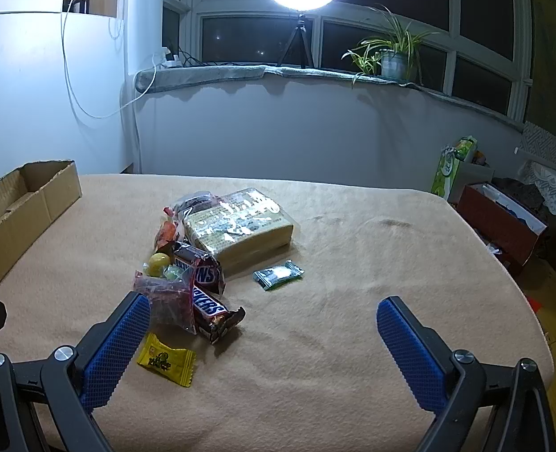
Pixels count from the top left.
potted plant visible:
yes
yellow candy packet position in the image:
x=167, y=359
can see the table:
yes
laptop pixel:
not in this picture
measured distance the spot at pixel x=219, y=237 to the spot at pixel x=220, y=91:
0.648 metres
